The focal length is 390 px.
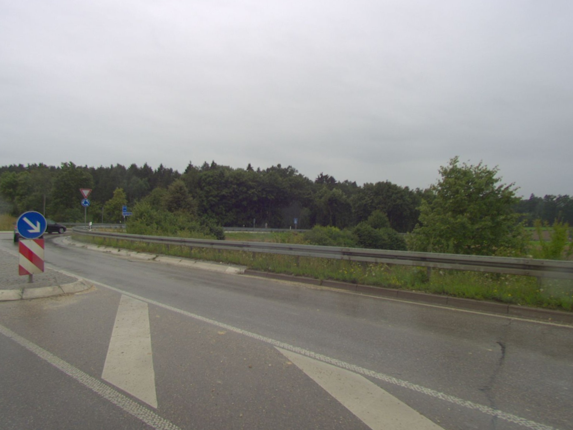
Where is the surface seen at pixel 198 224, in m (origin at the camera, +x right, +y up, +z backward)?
(-8.65, -0.93, -37.38)

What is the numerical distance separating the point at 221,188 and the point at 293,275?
70.0 m

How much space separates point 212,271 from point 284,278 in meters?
3.17

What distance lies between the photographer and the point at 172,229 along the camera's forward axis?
3168 centimetres

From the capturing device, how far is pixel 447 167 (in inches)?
529

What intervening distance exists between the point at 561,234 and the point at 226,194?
71.2 m

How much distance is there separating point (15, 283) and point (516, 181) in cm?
1403

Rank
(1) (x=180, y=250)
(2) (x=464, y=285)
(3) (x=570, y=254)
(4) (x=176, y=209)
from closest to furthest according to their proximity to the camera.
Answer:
1. (2) (x=464, y=285)
2. (3) (x=570, y=254)
3. (1) (x=180, y=250)
4. (4) (x=176, y=209)

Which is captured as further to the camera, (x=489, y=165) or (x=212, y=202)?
(x=212, y=202)

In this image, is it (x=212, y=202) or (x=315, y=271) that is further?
(x=212, y=202)

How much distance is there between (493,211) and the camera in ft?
43.3

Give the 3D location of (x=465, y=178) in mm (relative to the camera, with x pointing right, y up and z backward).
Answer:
(5797, 1160, -13124)

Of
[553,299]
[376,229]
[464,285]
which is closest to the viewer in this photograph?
[553,299]

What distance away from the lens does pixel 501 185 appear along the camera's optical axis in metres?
12.8

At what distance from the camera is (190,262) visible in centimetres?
1451

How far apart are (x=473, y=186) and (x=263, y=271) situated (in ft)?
23.5

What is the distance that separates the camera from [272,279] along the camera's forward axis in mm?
10824

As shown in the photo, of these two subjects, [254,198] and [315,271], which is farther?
[254,198]

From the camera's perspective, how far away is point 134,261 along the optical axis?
15571 millimetres

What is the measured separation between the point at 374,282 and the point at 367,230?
192 ft

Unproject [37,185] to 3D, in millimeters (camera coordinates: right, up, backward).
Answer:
(-49461, 5724, -73423)

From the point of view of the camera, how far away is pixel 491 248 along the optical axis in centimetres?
1281

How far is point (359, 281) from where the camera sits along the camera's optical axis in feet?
29.9
